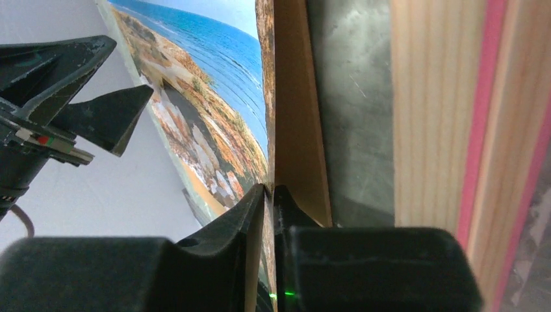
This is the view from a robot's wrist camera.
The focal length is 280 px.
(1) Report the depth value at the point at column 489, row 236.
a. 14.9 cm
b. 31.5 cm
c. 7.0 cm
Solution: c
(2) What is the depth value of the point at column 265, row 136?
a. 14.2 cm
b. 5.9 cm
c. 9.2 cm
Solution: a
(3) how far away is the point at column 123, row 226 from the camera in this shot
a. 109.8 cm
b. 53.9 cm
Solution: b
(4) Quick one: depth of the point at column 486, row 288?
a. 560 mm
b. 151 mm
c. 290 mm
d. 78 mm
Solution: d
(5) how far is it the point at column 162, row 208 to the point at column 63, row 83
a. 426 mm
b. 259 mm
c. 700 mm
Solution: a
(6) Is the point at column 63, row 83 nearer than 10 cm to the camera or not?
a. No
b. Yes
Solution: a
